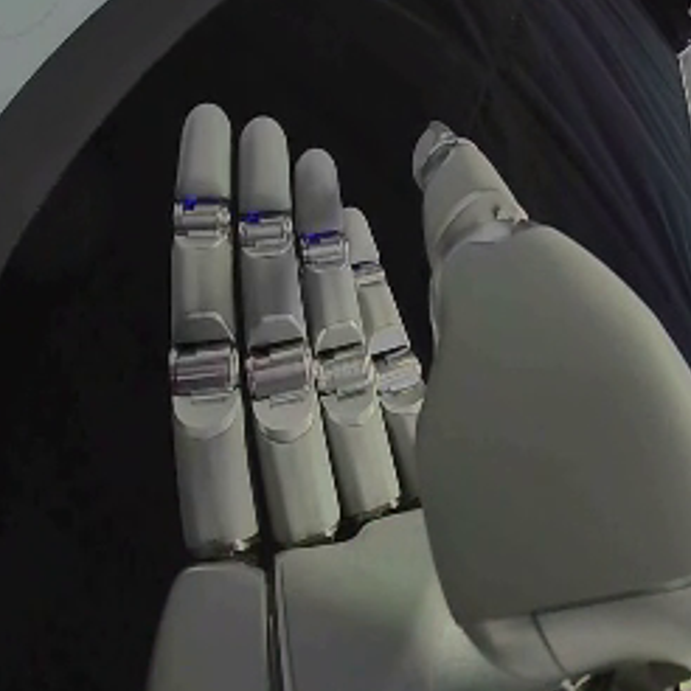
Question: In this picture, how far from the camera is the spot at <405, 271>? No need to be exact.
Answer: Somewhere near 25 inches.

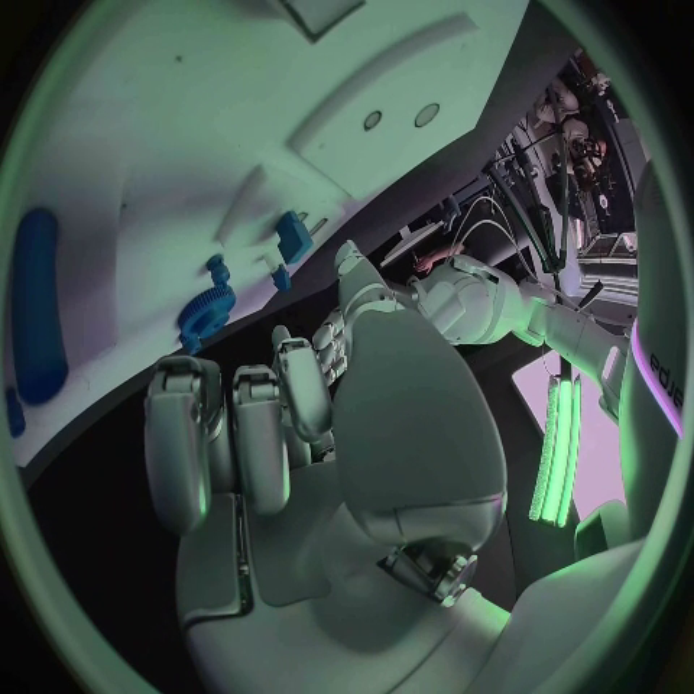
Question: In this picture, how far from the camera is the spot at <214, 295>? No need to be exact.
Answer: Somewhere near 6 inches.

